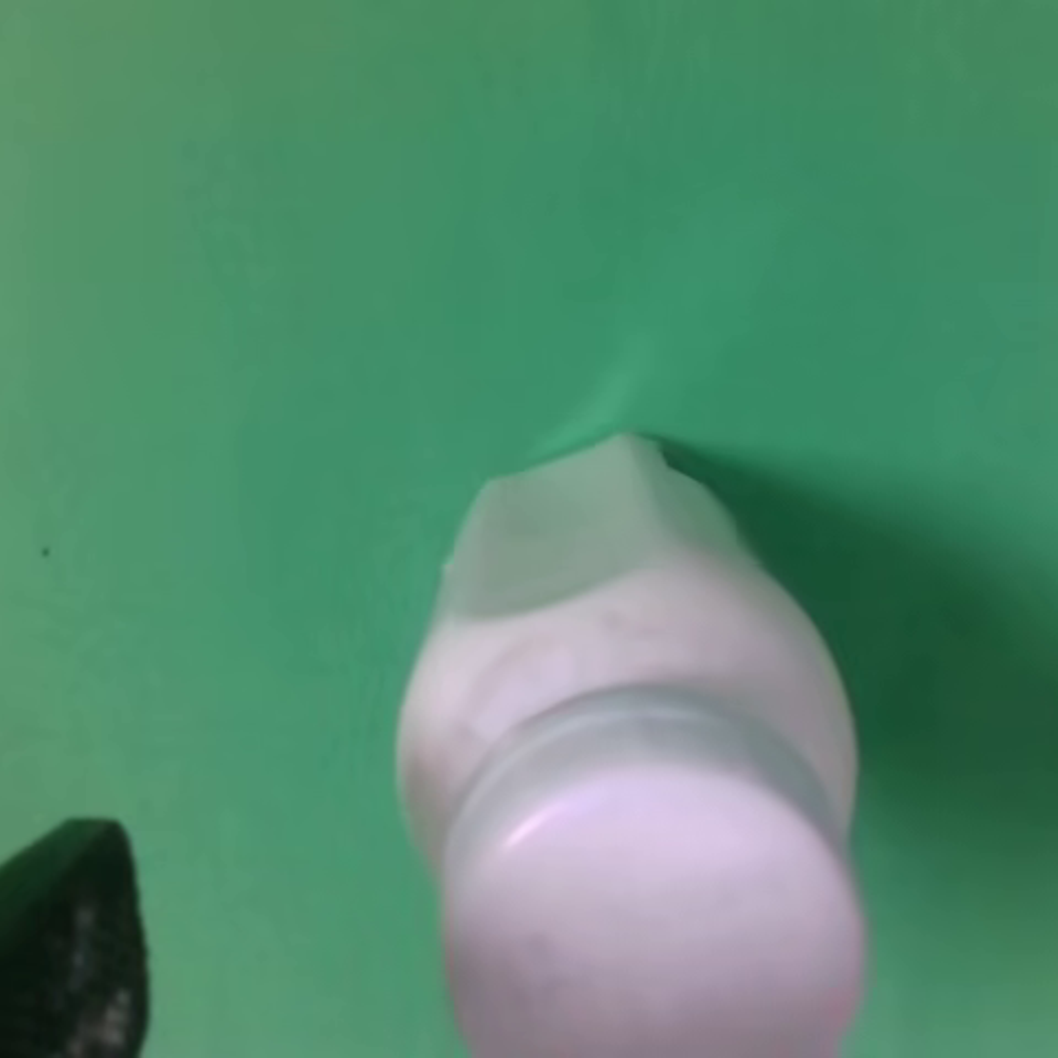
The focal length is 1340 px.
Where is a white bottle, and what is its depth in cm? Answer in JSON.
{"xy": [627, 732], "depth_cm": 12.4}
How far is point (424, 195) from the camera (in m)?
0.25
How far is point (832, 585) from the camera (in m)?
0.27
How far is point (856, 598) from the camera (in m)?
0.27
